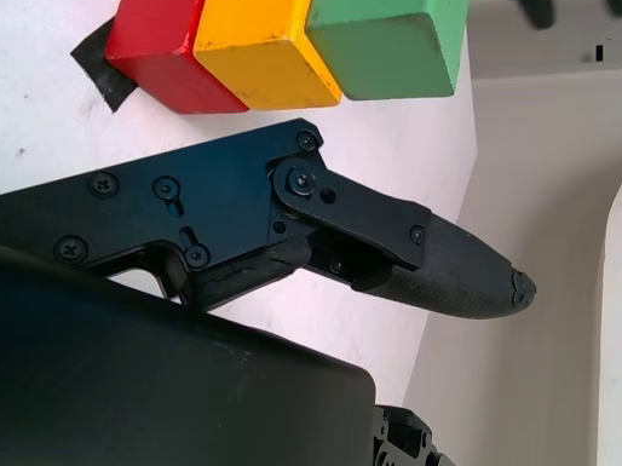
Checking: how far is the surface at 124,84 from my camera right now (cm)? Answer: Estimated at 23 cm.
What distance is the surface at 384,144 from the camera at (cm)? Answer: About 53 cm from the camera.
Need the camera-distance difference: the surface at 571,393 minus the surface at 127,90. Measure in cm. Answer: Something like 57 cm.
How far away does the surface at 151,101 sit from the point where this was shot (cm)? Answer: That's 24 cm.
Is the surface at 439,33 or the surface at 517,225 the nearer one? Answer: Pretty sure it's the surface at 439,33.
